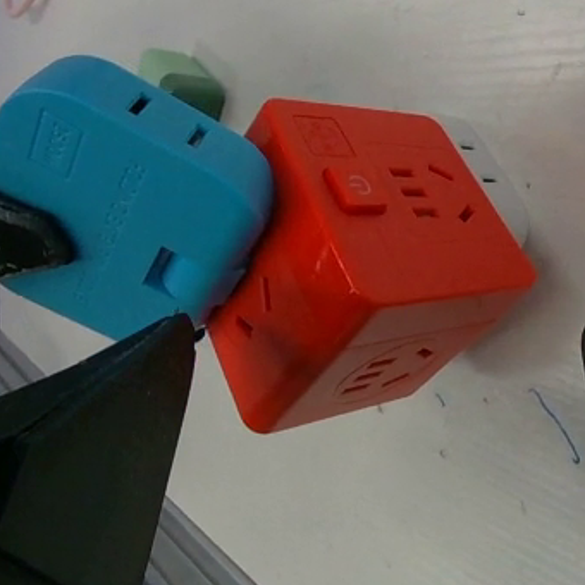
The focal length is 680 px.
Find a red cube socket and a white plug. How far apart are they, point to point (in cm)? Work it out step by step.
Red cube socket: pixel (386, 265), depth: about 14.1 cm
White plug: pixel (504, 197), depth: about 18.9 cm
Offset in the image plane: about 3.7 cm
Depth offset = 18.9 - 14.1 = 4.8 cm
Distance = sqrt(offset in the image plane^2 + depth offset^2) = sqrt(3.7^2 + 4.8^2) = 6.1 cm
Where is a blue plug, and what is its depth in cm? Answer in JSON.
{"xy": [160, 197], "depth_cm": 14.1}
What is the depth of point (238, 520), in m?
0.33
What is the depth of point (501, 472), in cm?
20.4
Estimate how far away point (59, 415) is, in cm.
9.1
